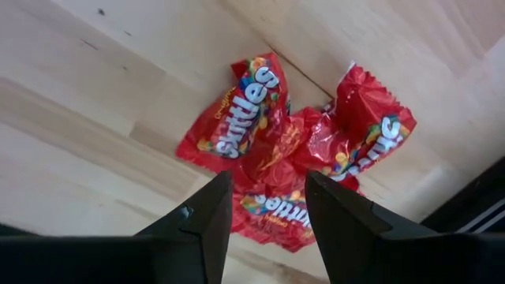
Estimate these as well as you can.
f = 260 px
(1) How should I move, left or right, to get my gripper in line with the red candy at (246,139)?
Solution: left
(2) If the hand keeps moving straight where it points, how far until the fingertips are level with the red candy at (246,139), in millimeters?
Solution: 34
